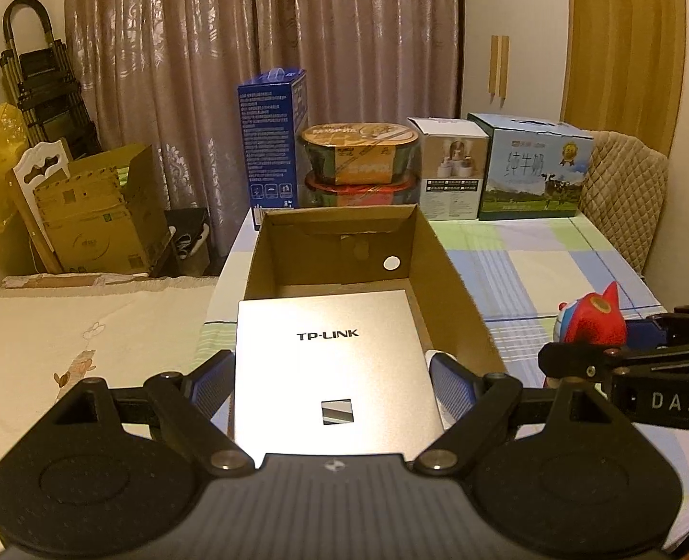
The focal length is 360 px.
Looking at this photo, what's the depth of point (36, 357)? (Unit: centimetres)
72.0 centimetres
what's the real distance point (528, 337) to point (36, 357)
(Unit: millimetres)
1175 millimetres
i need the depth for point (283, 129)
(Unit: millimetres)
544 millimetres
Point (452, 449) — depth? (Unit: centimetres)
6.4 centimetres
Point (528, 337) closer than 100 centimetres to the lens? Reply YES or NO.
YES
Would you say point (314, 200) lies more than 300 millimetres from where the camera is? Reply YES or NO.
YES
